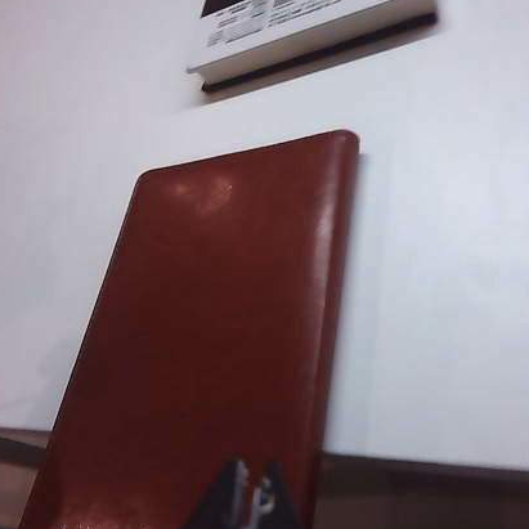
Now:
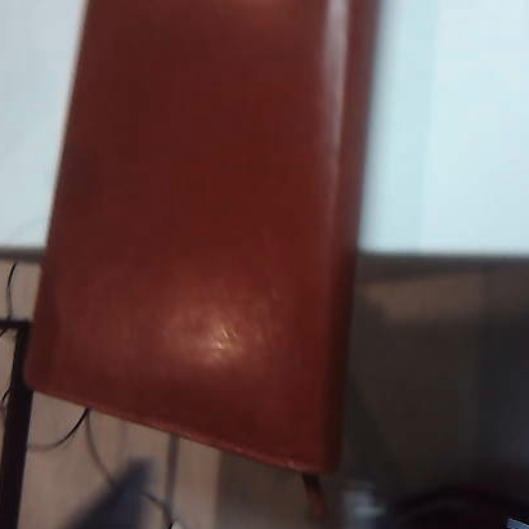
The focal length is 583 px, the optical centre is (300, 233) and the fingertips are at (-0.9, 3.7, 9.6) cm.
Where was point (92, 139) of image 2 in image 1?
[110, 341]
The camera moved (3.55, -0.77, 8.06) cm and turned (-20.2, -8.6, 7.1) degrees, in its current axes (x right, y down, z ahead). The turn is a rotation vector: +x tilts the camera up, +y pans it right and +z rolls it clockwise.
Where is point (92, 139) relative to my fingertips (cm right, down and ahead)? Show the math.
In image 1: (110, 341)
Lens distortion: small
Without the rotation = (110, 341) rotated by (20.2, 8.6, -7.1) degrees = (206, 150)
Shift in x = 206 - 92 = 114 px
Pixels from centre = 206 - 300 = -94 px
Depth = (focal length * move right - pixels from centre * move ahead) / shift = (583 * 3.55 - (-94) * 8.06) / 114 = (2069.65 - (-757.64)) / 114 = 2827.29 / 114 = 24.8 cm
Right of the camera = (x - centre x) * depth / focal length = (92 - 300) * 24.8 / 583 = -8.8 cm
Down from the camera = (y - centre y) * depth / focal length = (139 - 233) * 24.8 / 583 = -4.0 cm
Offset = (right, down, depth) - fingertips = (-8.8, -4.0, 24.8) - (-0.9, 3.7, 9.6) = (-7.9, -7.7, 15.2) cm
Between the fingers? no
